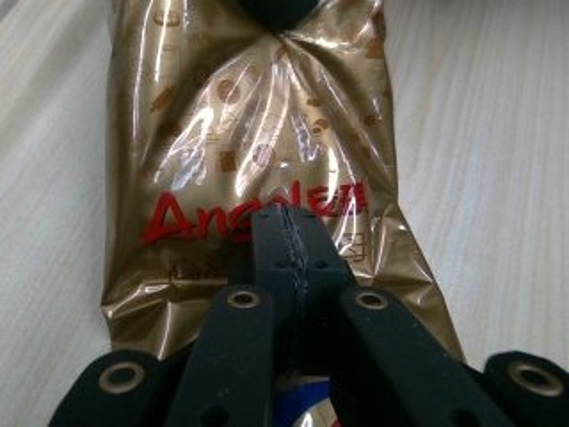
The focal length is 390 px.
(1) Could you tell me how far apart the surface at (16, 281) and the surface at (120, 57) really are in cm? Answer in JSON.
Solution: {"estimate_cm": 6.6}
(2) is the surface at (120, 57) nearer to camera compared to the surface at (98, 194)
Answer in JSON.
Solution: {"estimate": true}
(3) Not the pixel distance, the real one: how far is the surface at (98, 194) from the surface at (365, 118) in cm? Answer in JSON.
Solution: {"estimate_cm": 8.0}
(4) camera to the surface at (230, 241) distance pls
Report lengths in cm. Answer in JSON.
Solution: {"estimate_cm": 9.3}
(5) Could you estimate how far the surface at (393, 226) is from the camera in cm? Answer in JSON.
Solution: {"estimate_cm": 10.4}
